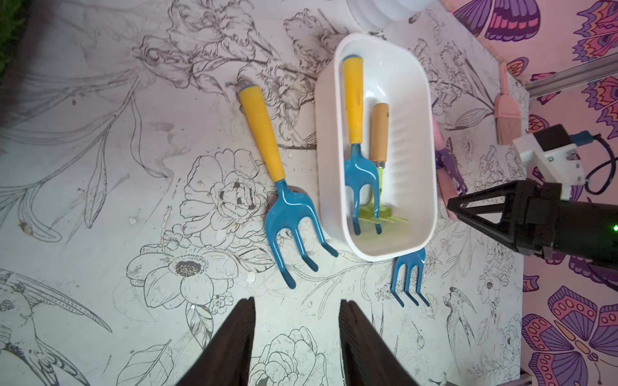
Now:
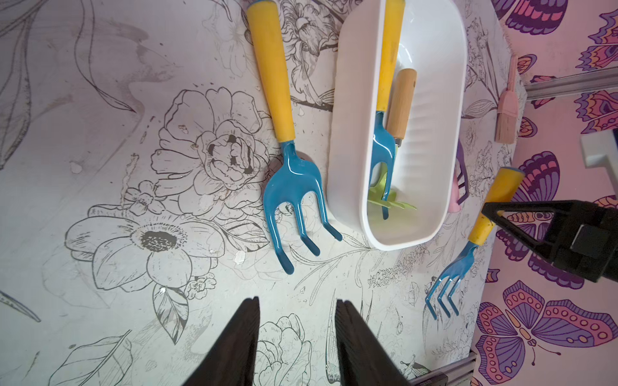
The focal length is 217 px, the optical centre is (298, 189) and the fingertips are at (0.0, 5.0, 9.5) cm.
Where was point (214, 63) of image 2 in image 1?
[219, 134]
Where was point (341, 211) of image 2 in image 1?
[334, 231]
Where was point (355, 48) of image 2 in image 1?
[325, 99]
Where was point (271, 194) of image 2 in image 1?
[271, 223]
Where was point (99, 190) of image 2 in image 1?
[147, 235]
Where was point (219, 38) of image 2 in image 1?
[221, 116]
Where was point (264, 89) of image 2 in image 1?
[257, 144]
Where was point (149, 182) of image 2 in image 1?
[179, 225]
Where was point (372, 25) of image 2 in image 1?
[333, 84]
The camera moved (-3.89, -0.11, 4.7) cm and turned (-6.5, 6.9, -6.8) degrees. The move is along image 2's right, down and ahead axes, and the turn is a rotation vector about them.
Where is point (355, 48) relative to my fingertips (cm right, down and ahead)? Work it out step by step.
Match in image 1: (325, 99)
Lens distortion: small
Corrected for the turn = (325, 99) rotated by (6.5, -6.9, 6.8) degrees = (312, 72)
Disparity in x = 312 - 355 = -43 px
Pixels from centre = 312 - 298 = 14 px
Depth = (focal length * move right - pixels from centre * move ahead) / disparity = (217 * (-3.89) - 14 * 4.7) / (-43) = (-844.13 - 65.8) / (-43) = -909.93 / (-43) = 21.2 cm
Right of the camera: about 5.6 cm
Down from the camera: about -12.9 cm
From the fingertips = (right, down, depth) - fingertips = (5.6, -12.9, 21.2) - (0.0, 5.0, 9.5) = (5.6, -17.9, 11.7) cm
Between the fingers? no
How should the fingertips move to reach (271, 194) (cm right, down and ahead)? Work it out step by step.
Match in image 1: (271, 223)
Lens distortion: small
Corrected for the turn = (271, 223) rotated by (6.5, -6.9, 6.8) degrees = (242, 194)
Disparity in x = 242 - 271 = -29 px
Pixels from centre = 242 - 298 = -56 px
Depth = (focal length * move right - pixels from centre * move ahead) / disparity = (217 * (-3.89) - (-56) * 4.7) / (-29) = (-844.13 - (-263.2)) / (-29) = -580.93 / (-29) = 20.0 cm
Right of the camera = (x - centre x) * depth / focal length = (271 - 298) * 20.0 / 217 = -2.5 cm
Down from the camera = (y - centre y) * depth / focal length = (194 - 189) * 20.0 / 217 = 0.5 cm
From the fingertips = (right, down, depth) - fingertips = (-2.5, 0.5, 20.0) - (0.0, 5.0, 9.5) = (-2.5, -4.5, 10.5) cm
Between the fingers? no
